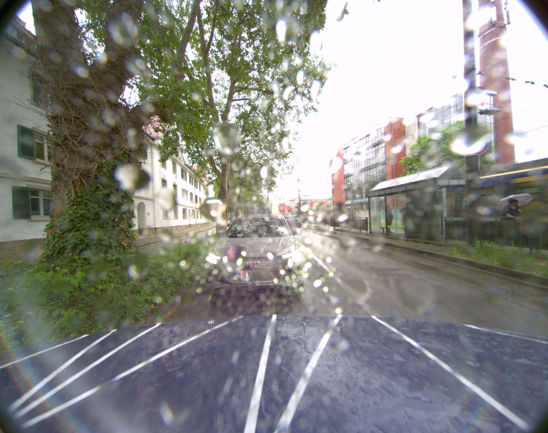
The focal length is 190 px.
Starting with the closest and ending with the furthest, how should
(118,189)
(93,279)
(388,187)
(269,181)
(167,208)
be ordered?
(93,279) < (118,189) < (388,187) < (269,181) < (167,208)

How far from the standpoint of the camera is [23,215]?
357 inches

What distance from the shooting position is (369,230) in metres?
11.7

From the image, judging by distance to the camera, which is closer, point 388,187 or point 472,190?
point 472,190

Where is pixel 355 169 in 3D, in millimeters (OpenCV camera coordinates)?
(17667, -10919, 42329)

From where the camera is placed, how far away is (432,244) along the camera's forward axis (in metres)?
7.88

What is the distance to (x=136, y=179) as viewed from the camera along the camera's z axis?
3.80 metres

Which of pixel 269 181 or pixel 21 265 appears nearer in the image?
pixel 21 265

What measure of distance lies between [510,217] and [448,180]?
6.98ft

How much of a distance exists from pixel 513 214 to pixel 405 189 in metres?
3.44

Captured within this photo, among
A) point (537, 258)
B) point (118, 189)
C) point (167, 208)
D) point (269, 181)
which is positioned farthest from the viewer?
point (167, 208)

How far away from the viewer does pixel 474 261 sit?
542cm

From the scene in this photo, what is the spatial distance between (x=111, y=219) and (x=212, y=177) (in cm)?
1919

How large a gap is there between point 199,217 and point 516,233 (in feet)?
131

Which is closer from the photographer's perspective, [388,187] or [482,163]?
[388,187]

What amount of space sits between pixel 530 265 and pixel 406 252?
3135 millimetres

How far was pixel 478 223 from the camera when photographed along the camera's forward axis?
8.45m

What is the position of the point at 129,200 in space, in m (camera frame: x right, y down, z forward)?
(-2.82, -0.35, 3.72)

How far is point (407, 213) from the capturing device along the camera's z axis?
907 cm

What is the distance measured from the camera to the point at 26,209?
9.23 m

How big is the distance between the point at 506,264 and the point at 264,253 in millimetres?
5861

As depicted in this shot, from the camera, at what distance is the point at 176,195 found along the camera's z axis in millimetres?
25724

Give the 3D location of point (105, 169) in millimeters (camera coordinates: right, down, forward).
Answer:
(-2660, -771, 3023)
